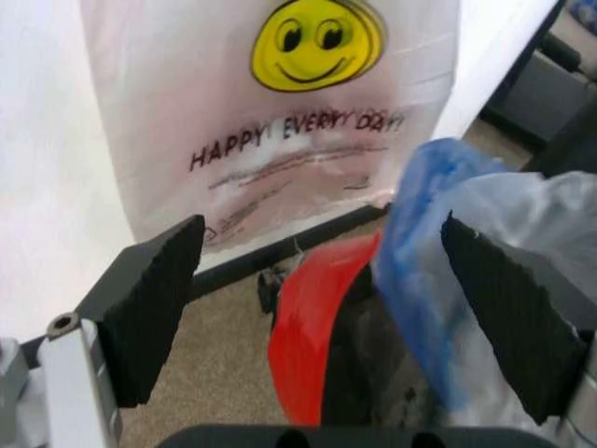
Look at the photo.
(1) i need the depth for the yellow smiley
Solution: 0.243 m
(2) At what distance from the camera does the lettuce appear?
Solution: I can't tell, because I don't see any lettuce.
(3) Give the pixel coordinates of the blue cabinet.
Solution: No blue cabinet in view, so I can't say.
